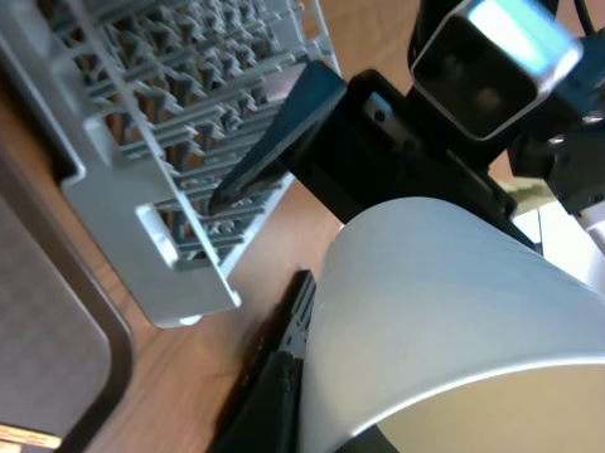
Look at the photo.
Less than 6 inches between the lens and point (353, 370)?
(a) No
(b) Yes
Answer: (b)
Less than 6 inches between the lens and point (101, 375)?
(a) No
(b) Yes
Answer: (a)
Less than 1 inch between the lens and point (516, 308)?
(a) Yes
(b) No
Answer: (b)
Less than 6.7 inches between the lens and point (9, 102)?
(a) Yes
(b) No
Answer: (b)
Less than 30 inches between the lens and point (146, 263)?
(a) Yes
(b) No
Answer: (a)
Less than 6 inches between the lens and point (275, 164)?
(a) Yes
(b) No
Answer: (b)
